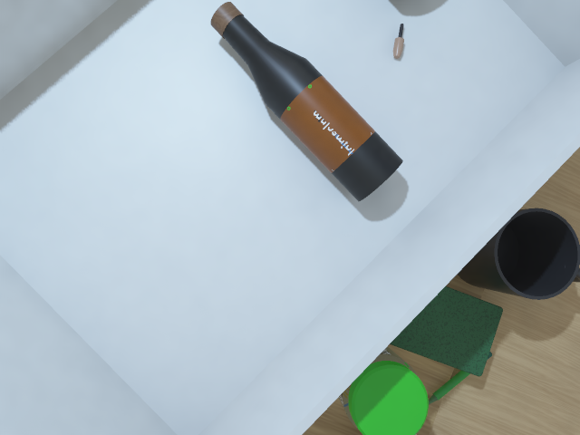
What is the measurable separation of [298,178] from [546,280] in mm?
263

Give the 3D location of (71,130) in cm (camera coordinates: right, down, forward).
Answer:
(-22.6, -8.9, 41.9)

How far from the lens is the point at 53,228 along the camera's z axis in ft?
1.355

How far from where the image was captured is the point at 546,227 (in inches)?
15.62

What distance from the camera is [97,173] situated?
419 millimetres

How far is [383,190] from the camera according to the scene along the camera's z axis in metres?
0.443

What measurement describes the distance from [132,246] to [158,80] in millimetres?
177

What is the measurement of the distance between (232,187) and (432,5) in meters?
0.304

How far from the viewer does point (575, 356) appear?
45.6 cm

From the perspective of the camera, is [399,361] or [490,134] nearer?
[399,361]

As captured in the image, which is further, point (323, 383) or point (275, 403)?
point (275, 403)

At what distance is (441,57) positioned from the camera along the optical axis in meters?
0.456

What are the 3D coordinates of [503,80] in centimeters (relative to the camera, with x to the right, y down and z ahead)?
(24.2, -15.6, 46.1)

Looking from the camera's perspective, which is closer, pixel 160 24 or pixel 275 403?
pixel 275 403

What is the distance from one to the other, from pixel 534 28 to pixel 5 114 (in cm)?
58.0

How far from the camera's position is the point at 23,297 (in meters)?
0.382

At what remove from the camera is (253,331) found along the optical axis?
42.4cm

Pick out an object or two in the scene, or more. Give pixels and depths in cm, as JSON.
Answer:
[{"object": "plug", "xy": [399, 43], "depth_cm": 44.2}, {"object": "sponge", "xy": [453, 331], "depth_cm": 40.9}, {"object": "bottle", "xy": [310, 107], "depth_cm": 38.1}, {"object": "jar", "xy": [386, 398], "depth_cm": 31.5}]
